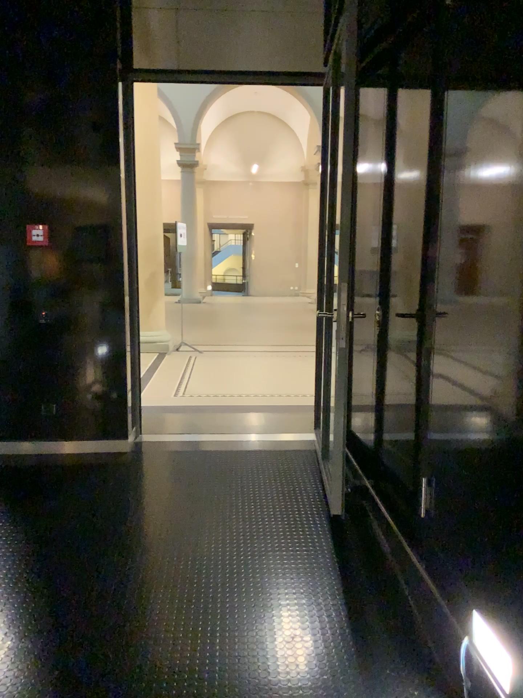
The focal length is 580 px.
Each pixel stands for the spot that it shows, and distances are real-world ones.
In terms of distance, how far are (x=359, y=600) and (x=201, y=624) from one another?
26.4 inches

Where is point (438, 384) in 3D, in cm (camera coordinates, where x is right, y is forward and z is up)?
(69, 224, -17)

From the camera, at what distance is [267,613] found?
2.33 m

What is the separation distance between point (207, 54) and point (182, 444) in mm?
2817

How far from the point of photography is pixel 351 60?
2674 millimetres

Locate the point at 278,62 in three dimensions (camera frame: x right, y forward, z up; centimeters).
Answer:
(12, 405, 195)

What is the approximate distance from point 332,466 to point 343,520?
1.22 ft

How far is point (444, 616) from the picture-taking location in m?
2.06

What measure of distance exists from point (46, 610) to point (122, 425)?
1.72 metres

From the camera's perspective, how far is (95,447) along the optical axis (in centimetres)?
397

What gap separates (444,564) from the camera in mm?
2098

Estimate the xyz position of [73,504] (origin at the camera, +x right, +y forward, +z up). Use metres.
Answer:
(-1.02, 3.16, -0.89)

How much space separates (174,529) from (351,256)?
1.65 m

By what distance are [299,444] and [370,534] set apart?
1.41 meters

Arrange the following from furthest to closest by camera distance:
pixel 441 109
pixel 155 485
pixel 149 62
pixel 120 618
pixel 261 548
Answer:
pixel 149 62, pixel 155 485, pixel 261 548, pixel 120 618, pixel 441 109

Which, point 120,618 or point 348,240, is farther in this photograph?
point 348,240

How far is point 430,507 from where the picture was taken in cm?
225

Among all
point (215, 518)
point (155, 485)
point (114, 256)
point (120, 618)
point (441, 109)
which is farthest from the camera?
point (114, 256)

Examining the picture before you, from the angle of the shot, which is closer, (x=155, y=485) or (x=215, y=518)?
(x=215, y=518)

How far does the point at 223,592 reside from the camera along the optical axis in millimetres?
2461

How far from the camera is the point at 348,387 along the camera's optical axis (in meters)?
2.95

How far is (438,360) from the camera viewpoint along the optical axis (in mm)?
2230

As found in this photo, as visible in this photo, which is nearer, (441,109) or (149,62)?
(441,109)
